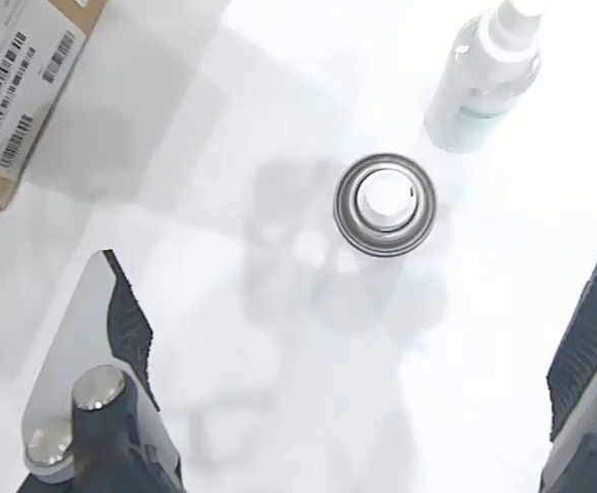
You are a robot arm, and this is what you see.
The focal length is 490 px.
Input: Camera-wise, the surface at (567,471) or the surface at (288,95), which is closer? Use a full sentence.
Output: When the surface at (567,471) and the surface at (288,95) are compared by distance to the camera, the closer is the surface at (567,471).
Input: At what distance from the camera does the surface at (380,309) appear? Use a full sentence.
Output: The surface at (380,309) lies at roughly 29.0 cm from the camera.
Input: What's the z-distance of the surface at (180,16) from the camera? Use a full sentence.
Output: Relative to the camera, the surface at (180,16) sits at a depth of 31.2 cm.
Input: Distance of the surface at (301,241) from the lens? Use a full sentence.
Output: The surface at (301,241) has a depth from the camera of 29.8 cm.
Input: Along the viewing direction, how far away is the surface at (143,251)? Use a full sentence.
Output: The estimated depth of the surface at (143,251) from the camera is 31.4 cm.
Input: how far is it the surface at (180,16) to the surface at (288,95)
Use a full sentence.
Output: The 3D distance between the surface at (180,16) and the surface at (288,95) comes to 8.7 cm.
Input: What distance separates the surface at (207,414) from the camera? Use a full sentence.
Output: In camera coordinates, the surface at (207,414) has a depth of 30.5 cm.
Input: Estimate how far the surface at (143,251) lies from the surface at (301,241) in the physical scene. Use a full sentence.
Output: As the crow flies, the surface at (301,241) to the surface at (143,251) is 9.4 cm.
